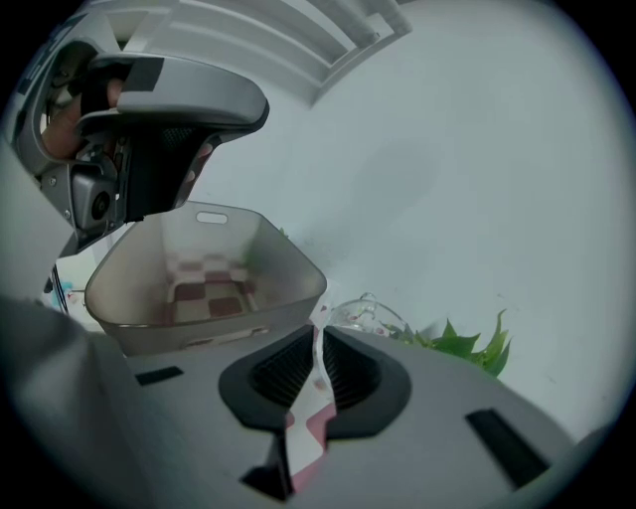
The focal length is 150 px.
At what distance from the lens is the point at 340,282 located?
0.508 meters

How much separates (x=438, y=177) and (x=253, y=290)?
0.572 meters

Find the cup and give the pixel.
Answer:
(364,313)

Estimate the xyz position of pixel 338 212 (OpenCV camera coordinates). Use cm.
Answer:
(6.8, -13.1, 52.2)

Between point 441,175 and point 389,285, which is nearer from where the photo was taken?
point 441,175

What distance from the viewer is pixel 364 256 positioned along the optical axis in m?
0.446

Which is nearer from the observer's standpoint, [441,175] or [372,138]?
[441,175]

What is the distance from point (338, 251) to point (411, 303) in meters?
0.282

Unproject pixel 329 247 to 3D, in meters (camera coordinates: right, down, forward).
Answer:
(0.038, -0.008, 0.547)

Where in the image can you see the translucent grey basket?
(290, 271)

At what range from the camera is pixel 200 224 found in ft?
1.071

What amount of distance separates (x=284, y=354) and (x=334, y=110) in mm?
844

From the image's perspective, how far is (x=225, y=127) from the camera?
63mm

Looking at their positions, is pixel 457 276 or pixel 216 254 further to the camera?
pixel 216 254

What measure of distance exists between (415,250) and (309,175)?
54.2cm

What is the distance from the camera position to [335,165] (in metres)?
0.536

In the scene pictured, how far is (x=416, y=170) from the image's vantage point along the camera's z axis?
323mm

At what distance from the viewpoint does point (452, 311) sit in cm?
25.9

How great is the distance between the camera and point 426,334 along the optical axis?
0.295m
